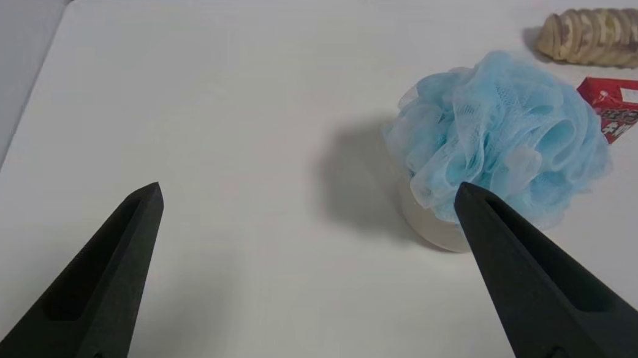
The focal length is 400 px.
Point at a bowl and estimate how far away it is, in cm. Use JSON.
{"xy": [428, 226], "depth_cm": 32.1}
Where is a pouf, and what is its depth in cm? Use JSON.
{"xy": [501, 134], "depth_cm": 23.6}
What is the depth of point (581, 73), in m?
0.46
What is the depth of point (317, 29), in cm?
50.4
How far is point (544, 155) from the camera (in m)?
0.23
